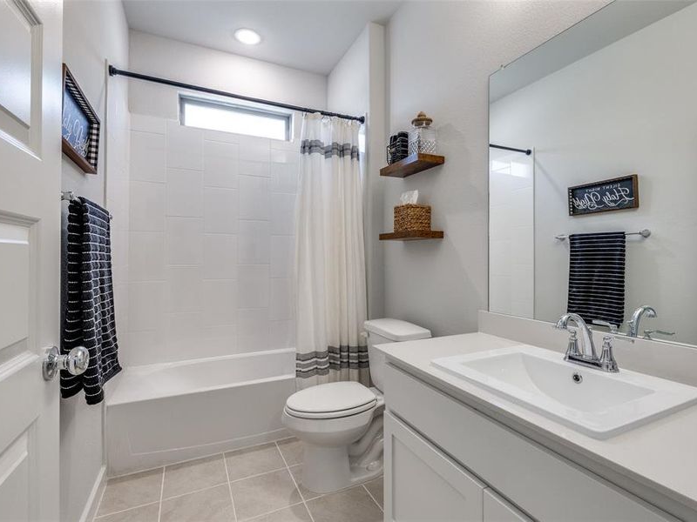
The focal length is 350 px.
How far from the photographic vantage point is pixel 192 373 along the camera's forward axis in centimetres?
244

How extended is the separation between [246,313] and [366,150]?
1506 millimetres

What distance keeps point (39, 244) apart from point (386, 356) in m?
1.03

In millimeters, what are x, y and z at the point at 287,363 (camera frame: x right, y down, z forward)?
(-472, 799, 2708)

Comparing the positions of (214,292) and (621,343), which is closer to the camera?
(621,343)

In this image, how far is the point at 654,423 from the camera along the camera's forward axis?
706 millimetres

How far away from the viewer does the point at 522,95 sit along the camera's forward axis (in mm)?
1377

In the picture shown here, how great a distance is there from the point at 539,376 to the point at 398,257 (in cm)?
123

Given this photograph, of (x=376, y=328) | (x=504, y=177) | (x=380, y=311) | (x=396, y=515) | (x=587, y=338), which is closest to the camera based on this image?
(x=587, y=338)

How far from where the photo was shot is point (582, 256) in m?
1.17

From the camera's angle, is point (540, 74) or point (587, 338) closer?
point (587, 338)

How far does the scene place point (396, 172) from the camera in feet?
6.63

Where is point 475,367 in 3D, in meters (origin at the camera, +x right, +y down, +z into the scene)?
(0.41, 0.34, 1.10)

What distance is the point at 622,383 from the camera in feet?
2.96

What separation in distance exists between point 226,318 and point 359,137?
1.65 m

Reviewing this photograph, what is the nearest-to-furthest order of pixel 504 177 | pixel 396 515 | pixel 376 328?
pixel 396 515, pixel 504 177, pixel 376 328

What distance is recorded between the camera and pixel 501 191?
1463mm

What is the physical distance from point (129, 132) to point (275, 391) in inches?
78.1

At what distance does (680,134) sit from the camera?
3.07 ft

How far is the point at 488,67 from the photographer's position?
155 cm

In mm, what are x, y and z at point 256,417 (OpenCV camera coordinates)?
(-560, 954, 2121)

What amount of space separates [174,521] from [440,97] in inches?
93.7

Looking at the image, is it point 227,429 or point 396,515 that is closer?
point 396,515
